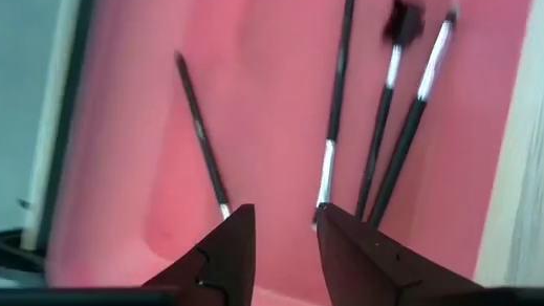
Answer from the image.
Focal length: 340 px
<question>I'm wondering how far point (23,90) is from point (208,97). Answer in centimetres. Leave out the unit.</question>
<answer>125.7</answer>
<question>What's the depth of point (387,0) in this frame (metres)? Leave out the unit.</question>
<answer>0.205</answer>
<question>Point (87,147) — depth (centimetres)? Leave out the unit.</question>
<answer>23.6</answer>
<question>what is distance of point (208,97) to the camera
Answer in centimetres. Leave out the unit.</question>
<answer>22.4</answer>
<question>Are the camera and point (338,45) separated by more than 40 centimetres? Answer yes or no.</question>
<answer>No.</answer>
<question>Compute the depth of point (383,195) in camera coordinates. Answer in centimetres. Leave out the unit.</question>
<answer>19.4</answer>
